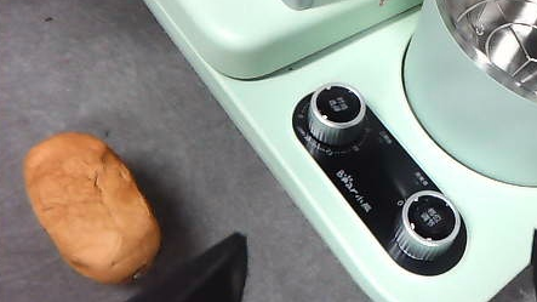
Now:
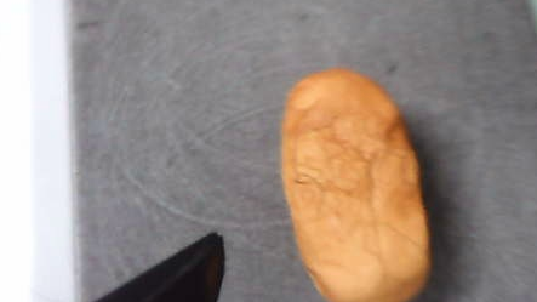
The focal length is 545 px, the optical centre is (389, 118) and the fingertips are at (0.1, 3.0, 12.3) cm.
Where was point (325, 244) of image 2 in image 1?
[78, 237]
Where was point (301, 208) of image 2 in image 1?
[53, 224]
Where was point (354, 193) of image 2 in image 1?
[88, 200]
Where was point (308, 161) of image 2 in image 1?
[49, 194]
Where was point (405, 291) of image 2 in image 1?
[143, 244]
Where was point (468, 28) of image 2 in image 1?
[155, 90]
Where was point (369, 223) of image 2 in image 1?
[104, 213]
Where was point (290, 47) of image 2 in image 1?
[20, 143]
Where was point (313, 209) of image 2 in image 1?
[62, 220]
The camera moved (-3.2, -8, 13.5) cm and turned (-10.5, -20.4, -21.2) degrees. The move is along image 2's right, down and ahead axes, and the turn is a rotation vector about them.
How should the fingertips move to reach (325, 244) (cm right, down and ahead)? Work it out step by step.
Match in image 1: (78, 237)
Lens distortion: small
Without the rotation = (78, 237) rotated by (10.5, 20.4, 21.2) degrees = (296, 57)
Parallax in y = 57 - 244 = -187 px
Pixels from centre = 57 - 118 = -61 px
Depth = (focal length * move down - pixels from centre * move ahead) / parallax = (545 * (-8) - (-61) * 13.5) / (-187) = (-4360 - (-823.5)) / (-187) = -3536.5 / (-187) = 18.9 cm
Right of the camera = (x - centre x) * depth / focal length = (325 - 389) * 18.9 / 545 = -2.2 cm
Down from the camera = (y - centre y) * depth / focal length = (244 - 118) * 18.9 / 545 = 4.4 cm
From the fingertips = (right, down, depth) - fingertips = (-2.2, 4.4, 18.9) - (0.1, 3.0, 12.3) = (-2.3, 1.4, 6.6) cm
Would closing now pinch that exact spot? no
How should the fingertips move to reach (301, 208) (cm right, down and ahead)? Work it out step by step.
Match in image 1: (53, 224)
Lens distortion: small
Without the rotation = (53, 224) rotated by (10.5, 20.4, 21.2) degrees = (282, 39)
Parallax in y = 39 - 208 = -169 px
Pixels from centre = 39 - 118 = -79 px
Depth = (focal length * move down - pixels from centre * move ahead) / parallax = (545 * (-8) - (-79) * 13.5) / (-169) = (-4360 - (-1066.5)) / (-169) = -3293.5 / (-169) = 19.5 cm
Right of the camera = (x - centre x) * depth / focal length = (301 - 389) * 19.5 / 545 = -3.1 cm
Down from the camera = (y - centre y) * depth / focal length = (208 - 118) * 19.5 / 545 = 3.2 cm
From the fingertips = (right, down, depth) - fingertips = (-3.1, 3.2, 19.5) - (0.1, 3.0, 12.3) = (-3.2, 0.2, 7.2) cm
Would closing now pinch that exact spot? no
